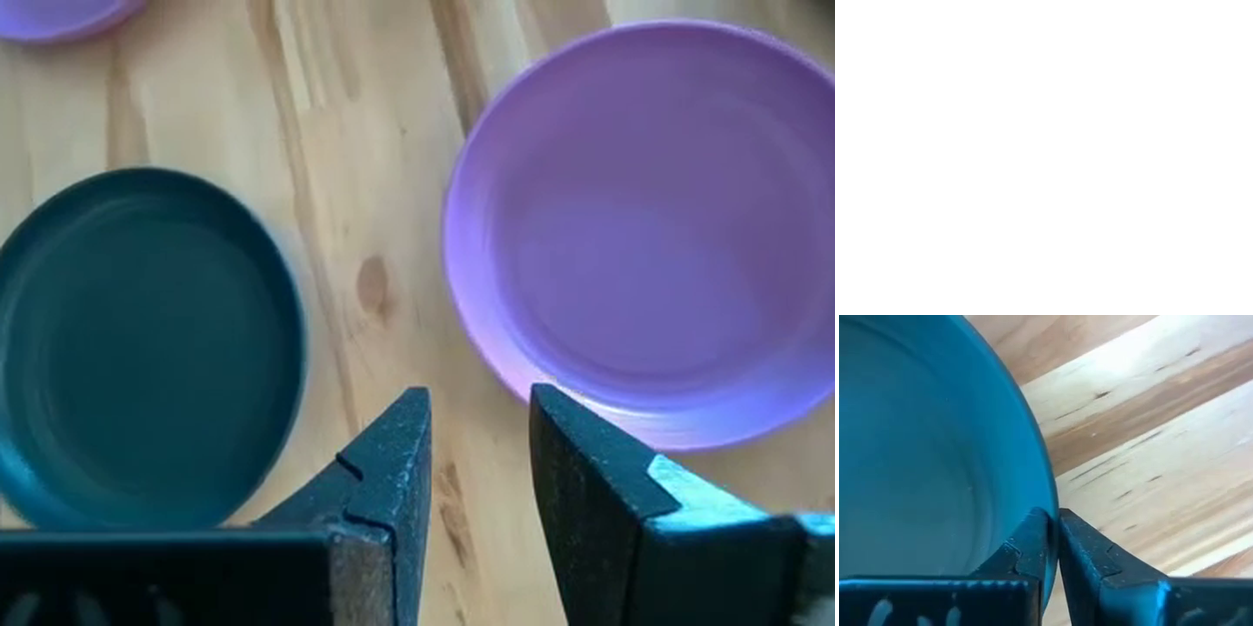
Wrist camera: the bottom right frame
Input: Give me the range from the camera to the dark grey plate seen at (881, 463). Tell me briefly.
Output: About 11.9 cm.
Input: How far back from the lens is the bare table seen at (1182, 427)? Tell me briefly.
Output: Looks like 13.5 cm.
Input: How far apart, point to point, are the point at (1037, 342) and the bare table seen at (1182, 427)? Tell me briefly.
Output: About 7.8 cm.
Input: Camera-to-point at (840, 502) range? Tell me briefly.
Output: Somewhere near 12.1 cm.
Input: Please report the distance between the lens and the point at (917, 353). Answer in a sentence.
Output: The camera is 10.9 cm from the point at (917, 353).
Input: Roughly how far is the point at (917, 353) from the point at (1038, 500) in the actual scene? Tell me briefly.
Output: 7.6 cm
Input: How far is the dark grey plate seen at (881, 463) away from the point at (1248, 429)? Tell me briefly.
Output: Just about 17.4 cm.
Input: Estimate depth: the point at (1114, 344). Tell me briefly.
Output: 12.0 cm or so.
